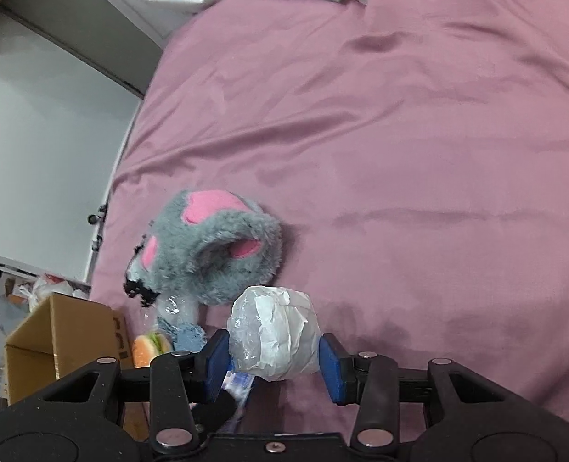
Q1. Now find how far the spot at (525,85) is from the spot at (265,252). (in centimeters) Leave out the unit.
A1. 20.7

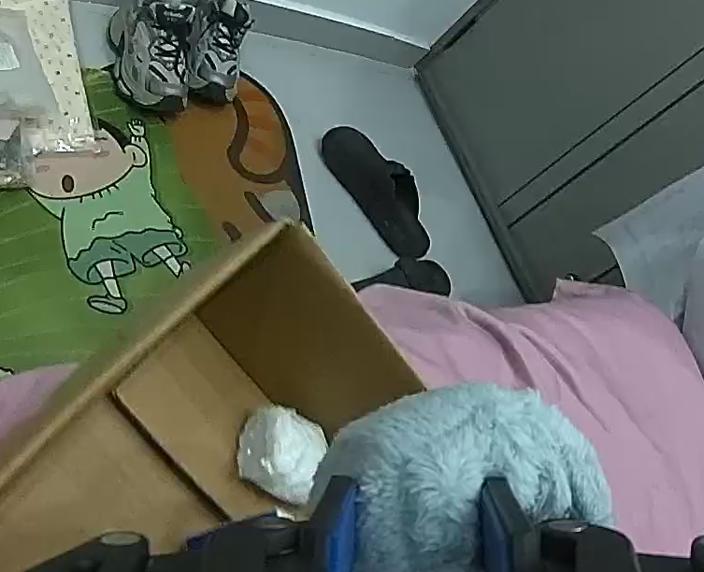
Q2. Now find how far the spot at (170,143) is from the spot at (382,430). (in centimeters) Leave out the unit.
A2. 96.6

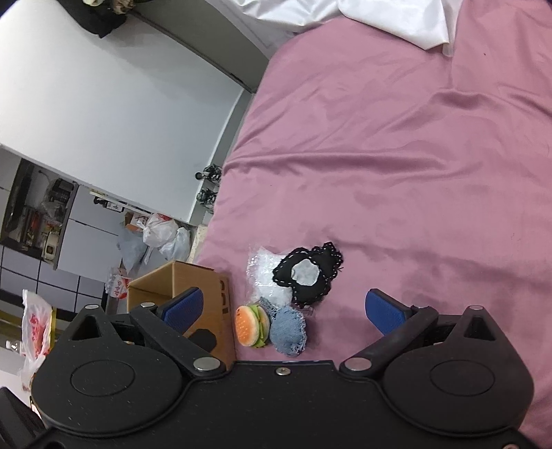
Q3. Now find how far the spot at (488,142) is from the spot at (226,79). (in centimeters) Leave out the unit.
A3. 151.0

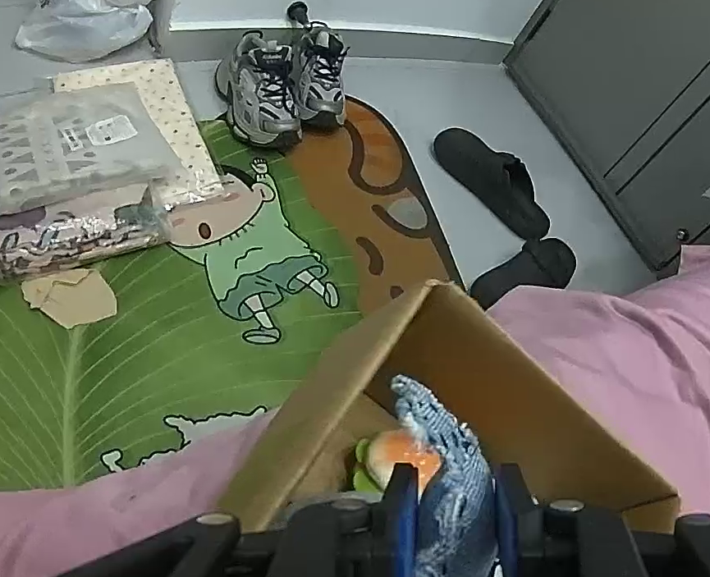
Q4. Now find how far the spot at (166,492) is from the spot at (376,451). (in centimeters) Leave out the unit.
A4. 10.0

